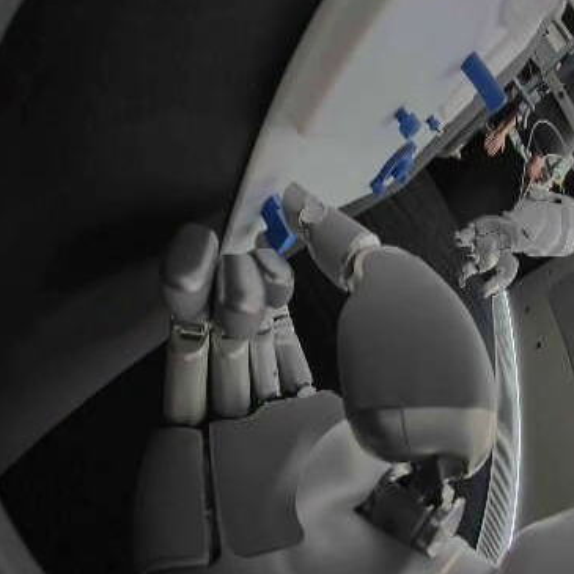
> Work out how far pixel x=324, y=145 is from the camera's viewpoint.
11.2 cm.
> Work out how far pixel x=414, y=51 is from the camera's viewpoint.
5.5 cm.
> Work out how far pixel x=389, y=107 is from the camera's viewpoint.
8.9 cm.
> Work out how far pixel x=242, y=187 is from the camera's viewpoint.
10.4 cm.
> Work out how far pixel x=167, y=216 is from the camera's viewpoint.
8.9 cm.
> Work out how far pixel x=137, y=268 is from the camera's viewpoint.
10.0 cm.
